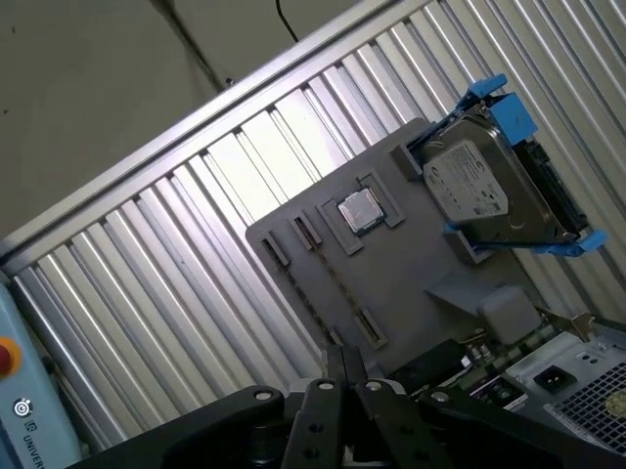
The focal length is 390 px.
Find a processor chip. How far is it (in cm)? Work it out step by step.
Location: (359, 209)
Edge pixels: (352, 195), (371, 227)
Span in pixels = sqrt((371 - 352)^2 + (227 - 195)^2) = 37 px
Actual span ≈ 3.4 cm
Depth = focal length * actual span / span in pixels = 390 * 3.4 / 37 = 35.8 cm
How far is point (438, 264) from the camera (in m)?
0.370
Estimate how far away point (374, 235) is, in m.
0.369
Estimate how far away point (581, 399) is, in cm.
30.6
